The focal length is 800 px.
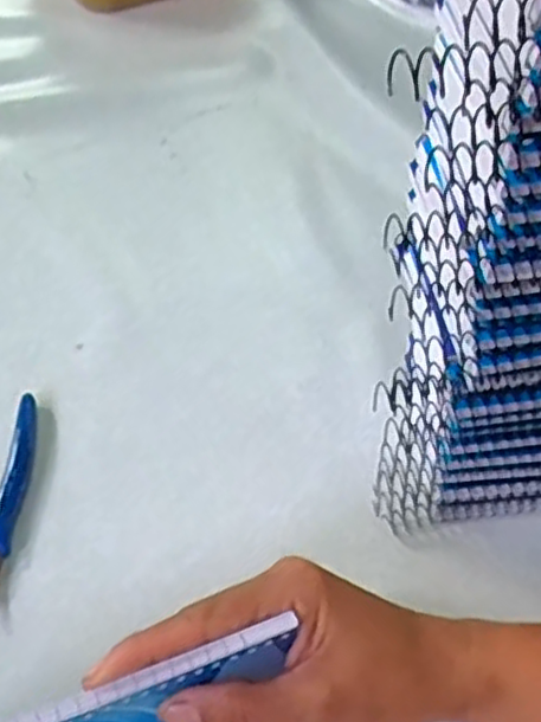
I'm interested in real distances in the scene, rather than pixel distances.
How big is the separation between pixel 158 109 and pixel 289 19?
0.506ft

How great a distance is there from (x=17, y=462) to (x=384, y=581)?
0.19m

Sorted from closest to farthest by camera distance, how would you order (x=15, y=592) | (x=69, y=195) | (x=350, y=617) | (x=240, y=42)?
(x=350, y=617), (x=15, y=592), (x=69, y=195), (x=240, y=42)

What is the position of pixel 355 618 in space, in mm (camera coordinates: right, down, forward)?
(31, 95, 289)

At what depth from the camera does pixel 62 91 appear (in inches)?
25.11

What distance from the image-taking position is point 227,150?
0.57m

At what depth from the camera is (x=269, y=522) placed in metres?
0.39

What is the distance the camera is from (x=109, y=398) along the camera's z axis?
0.44m

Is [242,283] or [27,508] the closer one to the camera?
[27,508]

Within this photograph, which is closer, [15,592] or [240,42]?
[15,592]

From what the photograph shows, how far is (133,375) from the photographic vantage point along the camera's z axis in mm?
451

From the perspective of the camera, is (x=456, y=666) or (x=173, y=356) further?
(x=173, y=356)

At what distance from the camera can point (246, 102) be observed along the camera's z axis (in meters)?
0.60

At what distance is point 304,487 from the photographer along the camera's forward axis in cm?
40.2

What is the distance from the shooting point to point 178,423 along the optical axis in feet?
1.41

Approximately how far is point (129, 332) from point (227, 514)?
0.438 ft

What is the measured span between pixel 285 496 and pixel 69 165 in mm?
302

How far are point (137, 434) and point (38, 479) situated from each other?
0.173 feet

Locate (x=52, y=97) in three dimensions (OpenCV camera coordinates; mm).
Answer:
(-161, -196, 630)

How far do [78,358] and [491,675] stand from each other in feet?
0.93

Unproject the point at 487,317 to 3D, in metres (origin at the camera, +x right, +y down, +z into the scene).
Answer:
(0.076, -0.015, 0.275)

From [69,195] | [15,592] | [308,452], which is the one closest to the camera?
[15,592]

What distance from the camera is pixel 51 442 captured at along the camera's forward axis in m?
0.42
